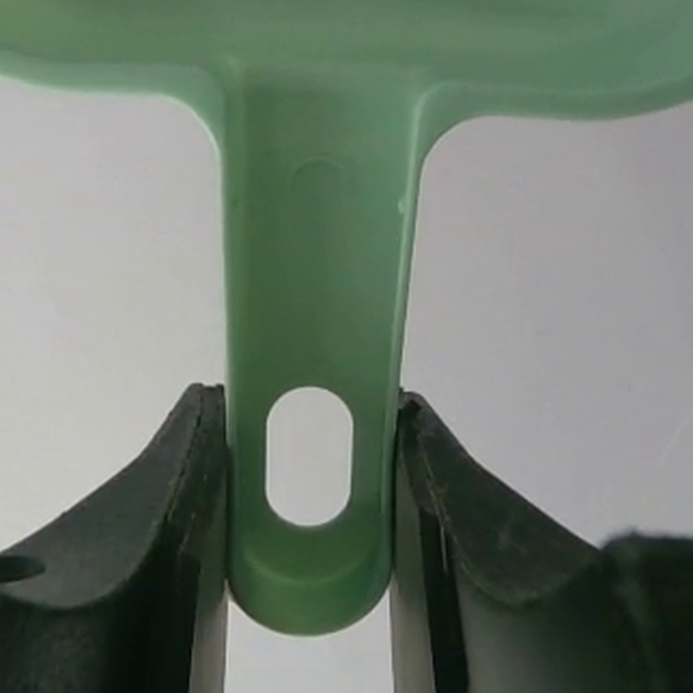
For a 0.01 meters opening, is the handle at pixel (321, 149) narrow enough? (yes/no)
no
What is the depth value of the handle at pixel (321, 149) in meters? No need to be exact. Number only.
0.10
